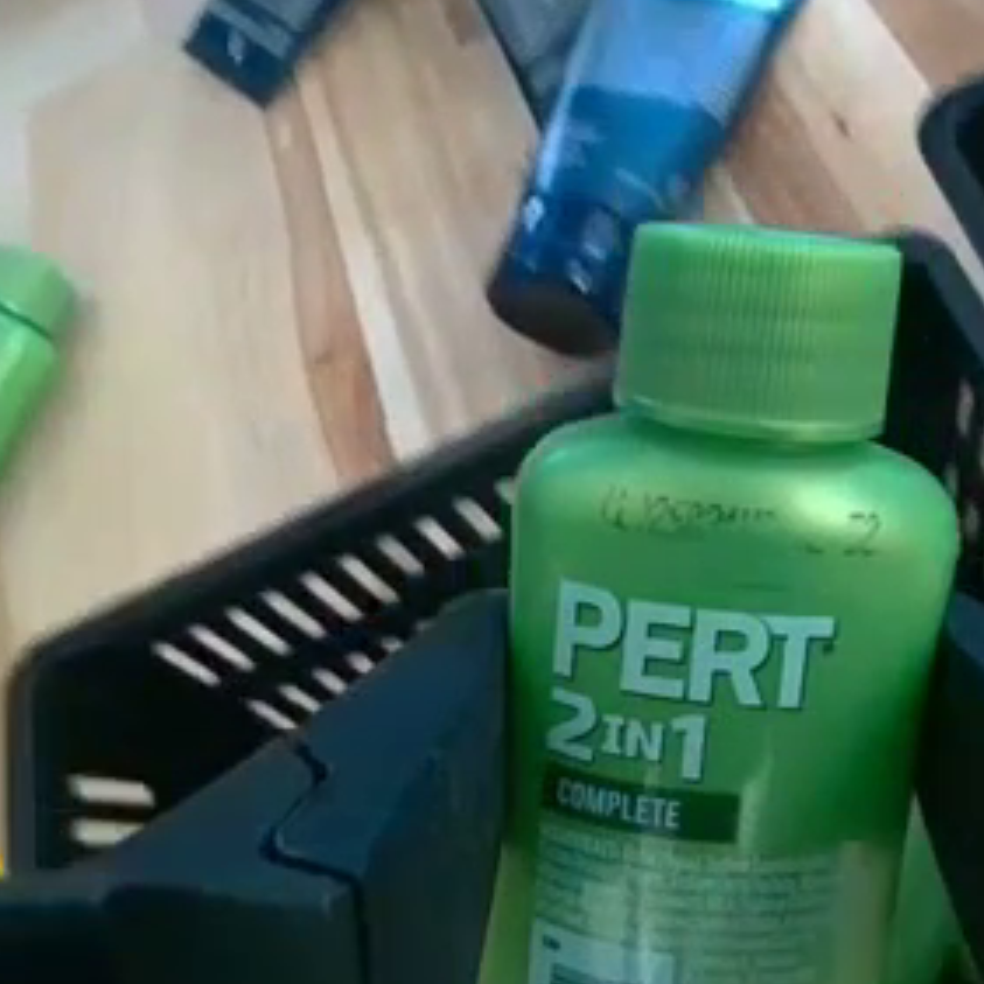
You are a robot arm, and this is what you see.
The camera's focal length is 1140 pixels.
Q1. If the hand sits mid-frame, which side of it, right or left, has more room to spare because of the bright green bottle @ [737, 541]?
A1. Left.

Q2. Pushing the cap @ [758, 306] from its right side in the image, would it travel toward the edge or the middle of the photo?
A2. The middle.

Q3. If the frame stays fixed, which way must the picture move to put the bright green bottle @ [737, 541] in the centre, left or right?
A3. Left.

